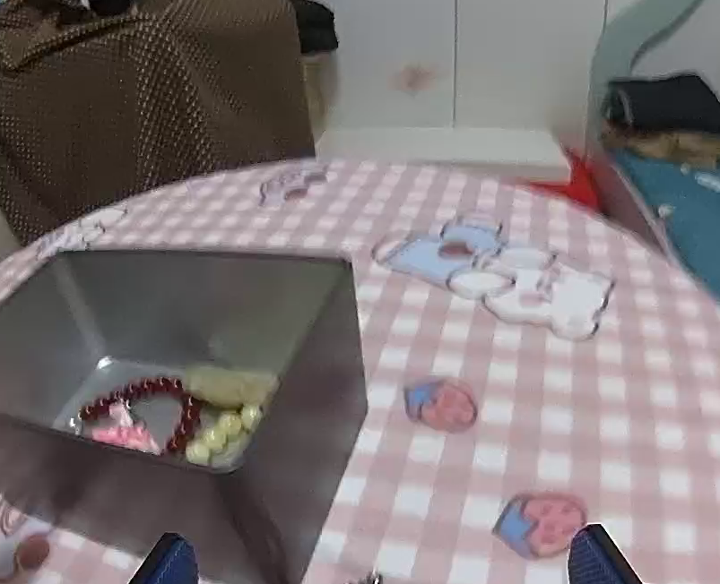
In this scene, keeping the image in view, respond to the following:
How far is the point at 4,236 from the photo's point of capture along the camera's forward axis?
0.956 metres

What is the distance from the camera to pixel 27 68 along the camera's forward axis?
2.567 ft

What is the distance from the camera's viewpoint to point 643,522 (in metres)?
0.164

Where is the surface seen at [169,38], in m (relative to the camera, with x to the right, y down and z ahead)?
(-0.283, -0.395, 0.748)

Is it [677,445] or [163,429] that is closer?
[677,445]

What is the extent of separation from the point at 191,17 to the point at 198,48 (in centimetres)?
6.3

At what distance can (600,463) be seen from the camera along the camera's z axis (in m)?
0.188

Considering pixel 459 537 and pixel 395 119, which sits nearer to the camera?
pixel 459 537

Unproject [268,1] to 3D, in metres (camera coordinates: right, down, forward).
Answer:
(-0.188, -0.614, 1.033)

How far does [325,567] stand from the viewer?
0.164m

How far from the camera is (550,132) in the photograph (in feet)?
4.940

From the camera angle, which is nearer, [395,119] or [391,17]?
[391,17]

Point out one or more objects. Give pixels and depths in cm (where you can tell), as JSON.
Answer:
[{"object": "red bead bracelet", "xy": [137, 396]}, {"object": "grey metal tin", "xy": [316, 448], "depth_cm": 16.5}, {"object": "yellow bead bracelet", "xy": [225, 422]}]

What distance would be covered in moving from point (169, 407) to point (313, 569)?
0.104m

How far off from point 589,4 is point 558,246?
4.325 ft

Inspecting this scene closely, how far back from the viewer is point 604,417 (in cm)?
20.6

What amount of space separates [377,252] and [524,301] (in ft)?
0.303

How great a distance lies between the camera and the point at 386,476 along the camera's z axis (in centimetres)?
19.4
